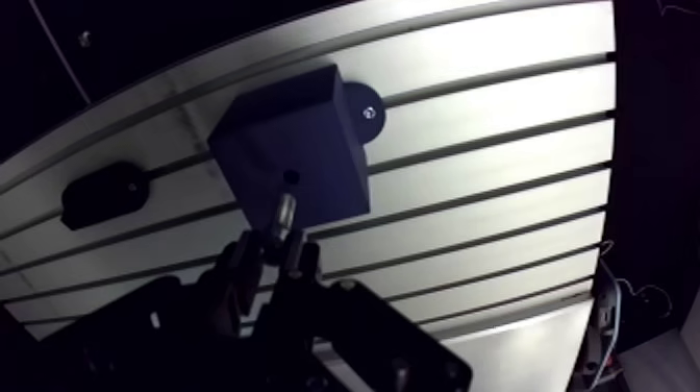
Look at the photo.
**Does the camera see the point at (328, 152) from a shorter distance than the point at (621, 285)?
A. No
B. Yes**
B

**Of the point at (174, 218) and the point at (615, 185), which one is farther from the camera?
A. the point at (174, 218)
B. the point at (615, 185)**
B

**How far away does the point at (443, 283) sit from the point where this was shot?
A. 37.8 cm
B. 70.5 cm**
A

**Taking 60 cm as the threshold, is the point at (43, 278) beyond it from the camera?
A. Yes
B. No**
B

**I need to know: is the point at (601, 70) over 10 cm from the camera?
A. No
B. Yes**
B

